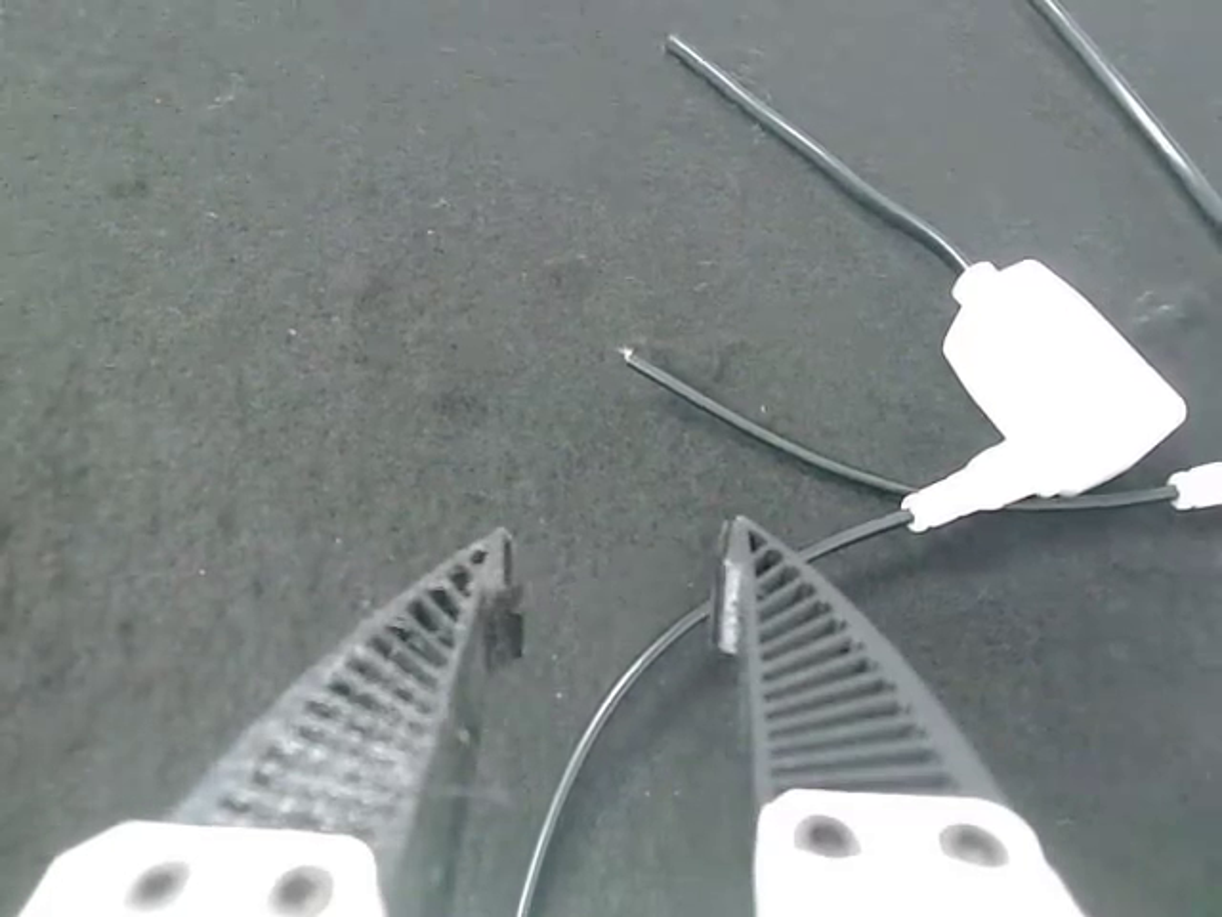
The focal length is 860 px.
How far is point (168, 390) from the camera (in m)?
0.22
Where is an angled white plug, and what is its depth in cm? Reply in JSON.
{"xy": [1079, 409], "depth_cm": 18.5}
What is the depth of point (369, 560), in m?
0.20
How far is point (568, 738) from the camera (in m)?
0.18
